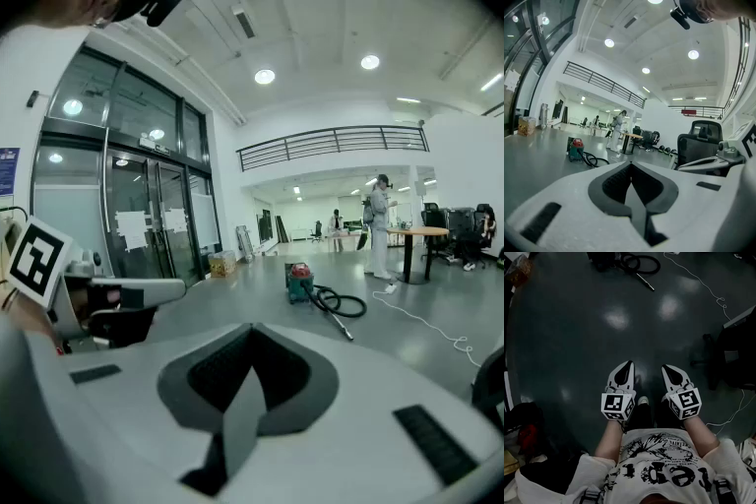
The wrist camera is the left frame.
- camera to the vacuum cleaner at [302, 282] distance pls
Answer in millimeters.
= 1677
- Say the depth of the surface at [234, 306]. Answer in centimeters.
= 190.5
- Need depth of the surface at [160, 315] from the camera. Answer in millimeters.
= 1794
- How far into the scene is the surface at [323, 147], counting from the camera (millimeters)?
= 3628
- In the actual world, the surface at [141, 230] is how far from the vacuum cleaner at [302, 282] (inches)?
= 94.7
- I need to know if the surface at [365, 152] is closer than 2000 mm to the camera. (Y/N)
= N
